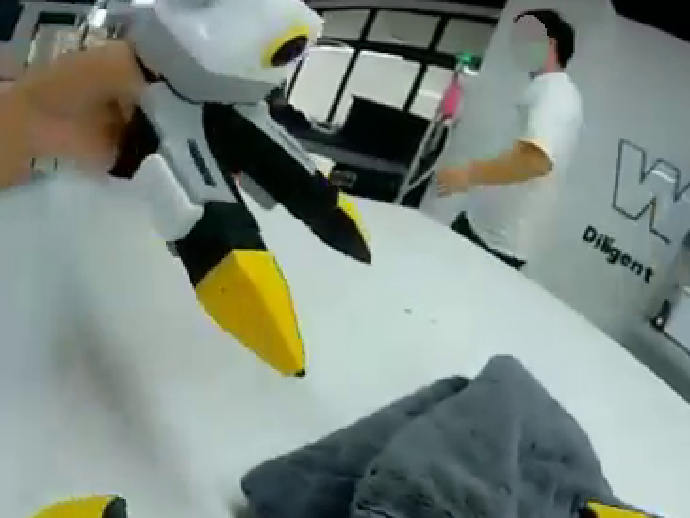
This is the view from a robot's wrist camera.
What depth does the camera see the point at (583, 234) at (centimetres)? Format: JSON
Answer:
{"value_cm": 225.9}
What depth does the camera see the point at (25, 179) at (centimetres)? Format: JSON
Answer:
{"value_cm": 44.6}
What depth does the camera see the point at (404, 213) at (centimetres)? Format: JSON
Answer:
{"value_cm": 102.8}
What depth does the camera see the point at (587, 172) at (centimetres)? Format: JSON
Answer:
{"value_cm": 223.1}
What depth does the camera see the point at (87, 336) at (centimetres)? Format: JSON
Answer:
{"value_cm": 23.5}
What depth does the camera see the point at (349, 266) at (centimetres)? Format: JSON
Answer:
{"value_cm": 52.8}
